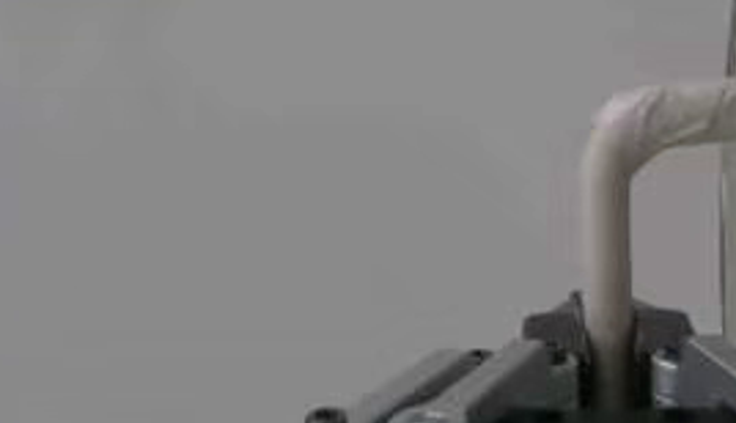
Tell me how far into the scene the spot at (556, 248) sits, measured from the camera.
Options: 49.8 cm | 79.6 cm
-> 49.8 cm
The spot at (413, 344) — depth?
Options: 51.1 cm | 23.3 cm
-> 51.1 cm
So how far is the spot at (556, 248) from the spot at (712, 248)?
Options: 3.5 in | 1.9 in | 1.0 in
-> 3.5 in
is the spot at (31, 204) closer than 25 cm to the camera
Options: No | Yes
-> No
